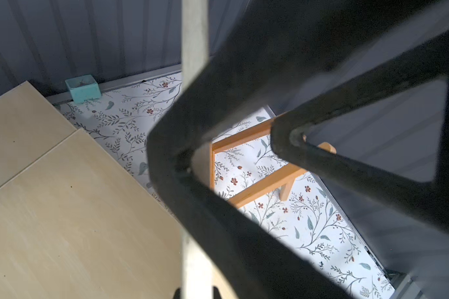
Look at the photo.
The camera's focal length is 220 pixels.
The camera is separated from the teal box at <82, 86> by 18.5 inches.
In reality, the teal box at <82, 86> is 2.3 inches wide.
